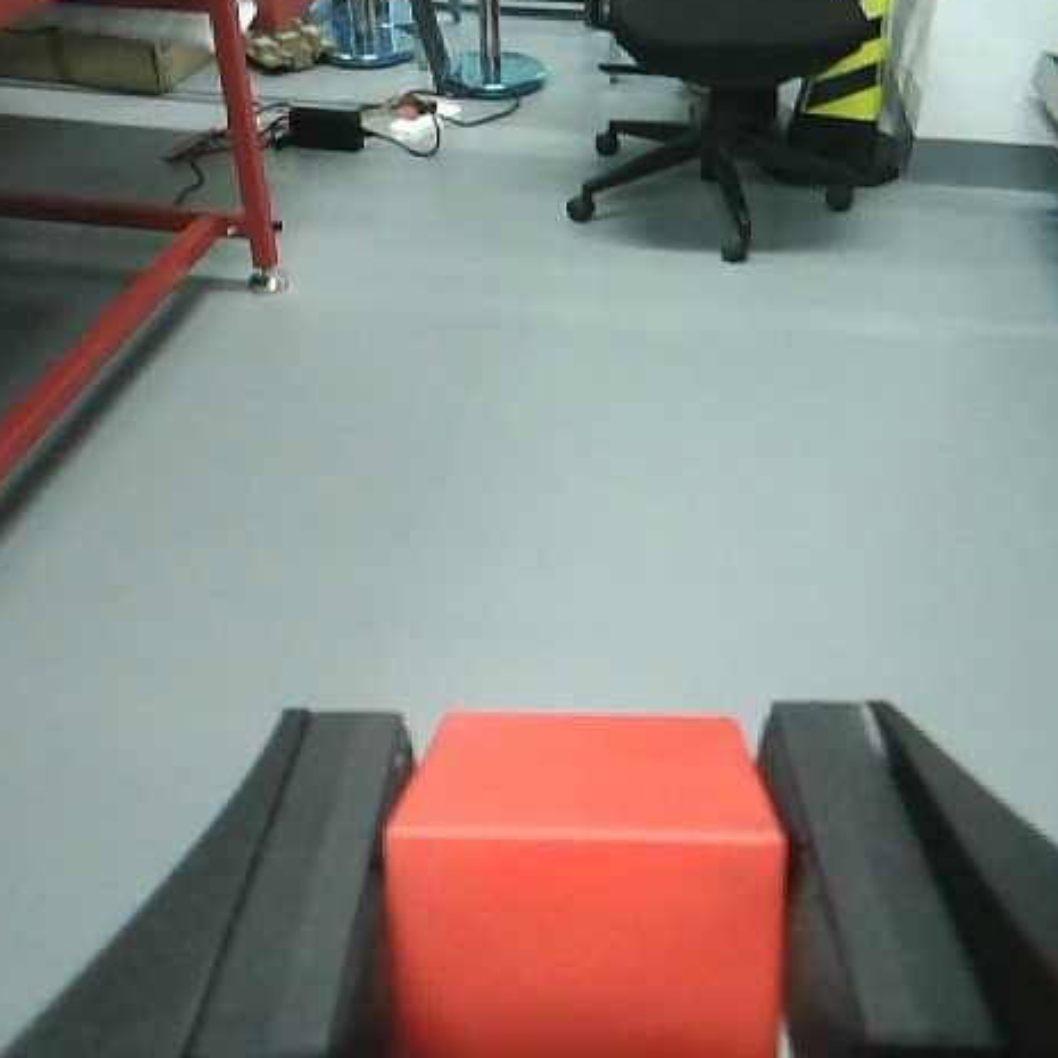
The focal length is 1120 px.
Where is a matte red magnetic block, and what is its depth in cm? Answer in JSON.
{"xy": [585, 865], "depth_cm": 9.4}
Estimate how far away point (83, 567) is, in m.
1.594
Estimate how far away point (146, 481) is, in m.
1.761
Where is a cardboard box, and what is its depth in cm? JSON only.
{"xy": [55, 55], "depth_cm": 310.0}
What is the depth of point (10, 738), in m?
1.345
